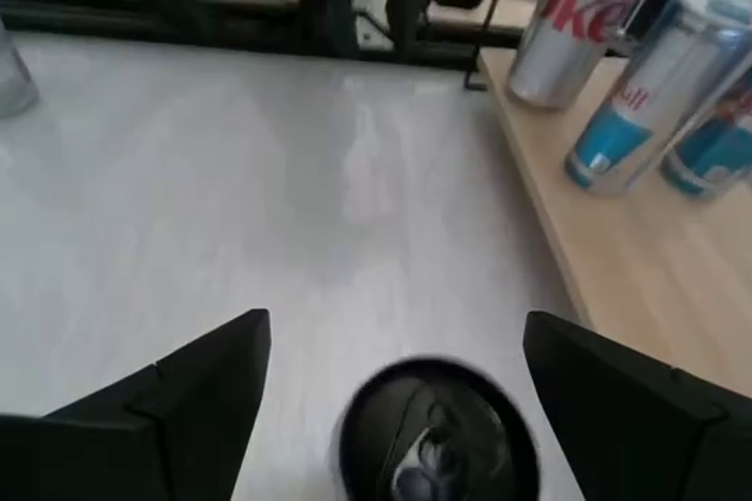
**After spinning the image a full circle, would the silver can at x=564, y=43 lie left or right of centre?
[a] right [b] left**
[a] right

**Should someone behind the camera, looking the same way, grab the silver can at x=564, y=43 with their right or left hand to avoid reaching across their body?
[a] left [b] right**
[b] right

